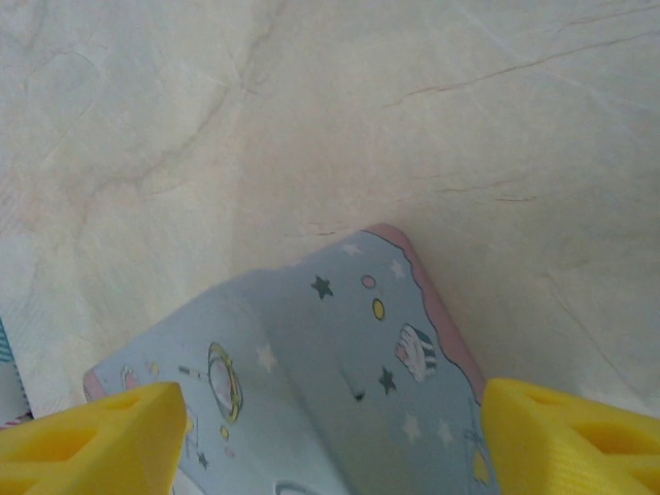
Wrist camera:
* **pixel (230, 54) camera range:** 0.17 meters
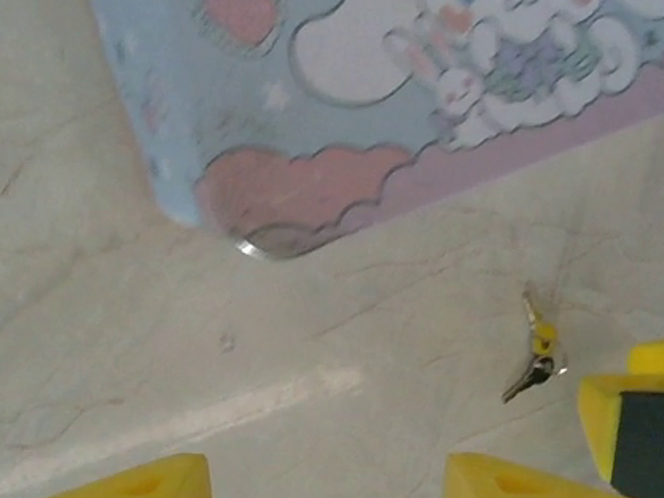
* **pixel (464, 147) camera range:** 0.15 meters
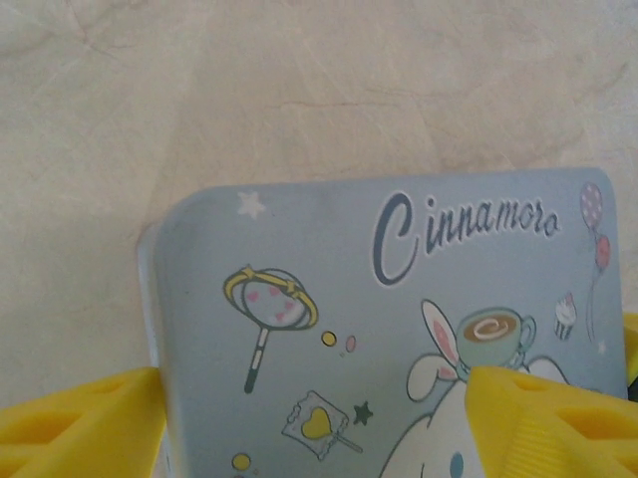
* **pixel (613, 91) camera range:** 0.31 meters
